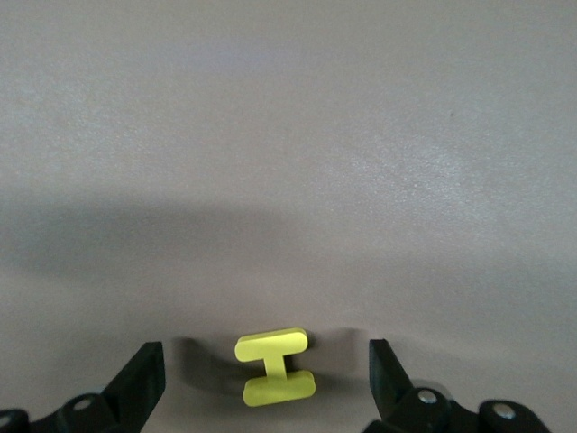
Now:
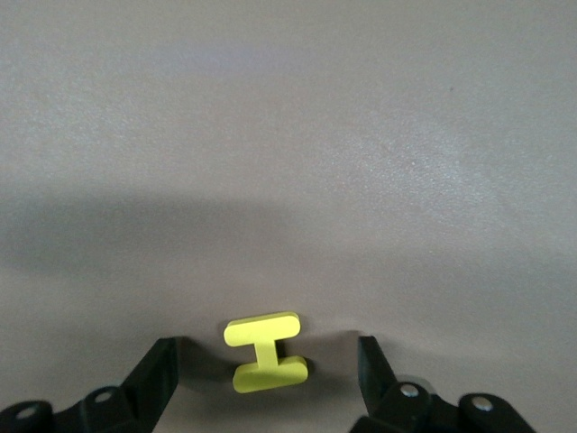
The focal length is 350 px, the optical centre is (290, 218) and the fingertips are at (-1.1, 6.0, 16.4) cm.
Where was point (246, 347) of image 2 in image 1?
[256, 362]
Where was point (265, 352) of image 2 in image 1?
[274, 367]
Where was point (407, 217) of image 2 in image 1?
[410, 237]
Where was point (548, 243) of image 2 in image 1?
[546, 261]
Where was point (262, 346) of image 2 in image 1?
[271, 362]
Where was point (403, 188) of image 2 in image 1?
[406, 209]
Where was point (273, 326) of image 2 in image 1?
[281, 342]
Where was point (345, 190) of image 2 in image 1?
[350, 211]
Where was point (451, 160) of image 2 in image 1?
[452, 182]
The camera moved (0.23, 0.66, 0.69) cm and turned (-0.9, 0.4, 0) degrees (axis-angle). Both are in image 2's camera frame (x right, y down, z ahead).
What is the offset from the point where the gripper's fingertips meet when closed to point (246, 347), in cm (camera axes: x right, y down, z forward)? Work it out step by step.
Same point in image 1: (256, 362)
Lens distortion: small
Corrected for the turn = (256, 362) rotated by (0.9, -0.4, 0) degrees = (254, 356)
Parallax in y = 356 - 347 = 9 px, too small to triangulate
Depth by eye: about 15.4 cm
Right of the camera = (x - centre x) * depth / focal length = (246 - 290) * 15.4 / 350 = -1.9 cm
Down from the camera = (y - centre y) * depth / focal length = (347 - 218) * 15.4 / 350 = 5.7 cm
From the fingertips = (right, down, depth) - fingertips = (-1.9, 5.7, 15.4) - (-1.1, 6.0, 16.4) = (-0.8, -0.3, -1.0) cm
Between the fingers? yes
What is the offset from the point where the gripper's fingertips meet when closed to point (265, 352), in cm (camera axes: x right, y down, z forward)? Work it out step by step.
Same point in image 1: (274, 367)
Lens distortion: small
Corrected for the turn = (274, 367) rotated by (0.9, -0.4, 0) degrees = (272, 361)
Parallax in y = 361 - 352 = 9 px, too small to triangulate
Depth by eye: about 14.7 cm
Right of the camera = (x - centre x) * depth / focal length = (265 - 290) * 14.7 / 350 = -1.1 cm
Down from the camera = (y - centre y) * depth / focal length = (352 - 218) * 14.7 / 350 = 5.6 cm
From the fingertips = (right, down, depth) - fingertips = (-1.1, 5.6, 14.7) - (-1.1, 6.0, 16.4) = (0.0, -0.4, -1.7) cm
Between the fingers? yes
